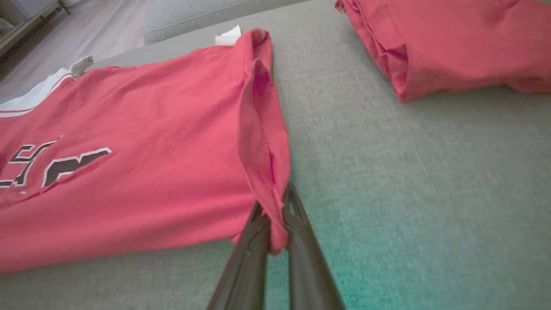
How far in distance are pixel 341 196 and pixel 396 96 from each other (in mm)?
93

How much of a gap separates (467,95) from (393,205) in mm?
106

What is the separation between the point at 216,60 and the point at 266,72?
0.07 meters

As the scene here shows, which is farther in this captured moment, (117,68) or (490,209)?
(117,68)

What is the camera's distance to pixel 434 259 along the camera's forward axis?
4.10 inches

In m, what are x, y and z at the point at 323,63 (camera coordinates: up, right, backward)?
(0.097, 0.043, -0.188)

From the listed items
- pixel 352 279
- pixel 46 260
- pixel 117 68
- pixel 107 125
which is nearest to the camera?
pixel 352 279

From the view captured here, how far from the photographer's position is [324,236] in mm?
118

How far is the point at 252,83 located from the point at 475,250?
0.16 metres

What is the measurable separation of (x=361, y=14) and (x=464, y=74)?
0.301ft

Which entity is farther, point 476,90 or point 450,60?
point 476,90

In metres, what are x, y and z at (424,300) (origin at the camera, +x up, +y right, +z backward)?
(-0.061, 0.070, -0.097)

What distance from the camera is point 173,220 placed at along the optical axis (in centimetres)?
12.0

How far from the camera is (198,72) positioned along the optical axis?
0.20m

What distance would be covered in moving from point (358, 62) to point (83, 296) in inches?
10.33

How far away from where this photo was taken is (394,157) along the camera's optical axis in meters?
0.13

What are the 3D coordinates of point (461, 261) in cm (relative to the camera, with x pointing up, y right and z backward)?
(-4.4, 9.3, -10.2)

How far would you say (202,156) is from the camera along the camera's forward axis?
0.13 m

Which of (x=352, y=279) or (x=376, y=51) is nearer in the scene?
(x=352, y=279)

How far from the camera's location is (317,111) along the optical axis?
0.16m

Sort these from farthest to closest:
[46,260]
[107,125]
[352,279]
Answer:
1. [107,125]
2. [46,260]
3. [352,279]

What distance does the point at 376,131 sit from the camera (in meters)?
0.14

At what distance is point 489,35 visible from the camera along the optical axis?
0.423ft
